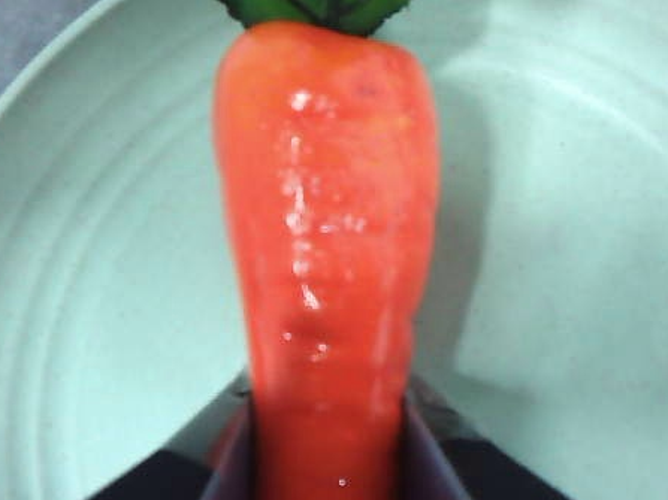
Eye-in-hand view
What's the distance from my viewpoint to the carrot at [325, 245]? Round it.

Depth: 11 cm.

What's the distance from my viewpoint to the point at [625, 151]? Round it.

Depth: 14 cm.

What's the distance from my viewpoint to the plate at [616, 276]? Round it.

Depth: 14 cm.

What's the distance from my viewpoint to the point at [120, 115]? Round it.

Depth: 15 cm.

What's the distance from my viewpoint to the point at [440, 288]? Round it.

Depth: 14 cm.

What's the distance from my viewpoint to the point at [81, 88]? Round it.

Depth: 15 cm.

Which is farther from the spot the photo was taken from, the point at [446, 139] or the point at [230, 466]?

My answer is the point at [446, 139].

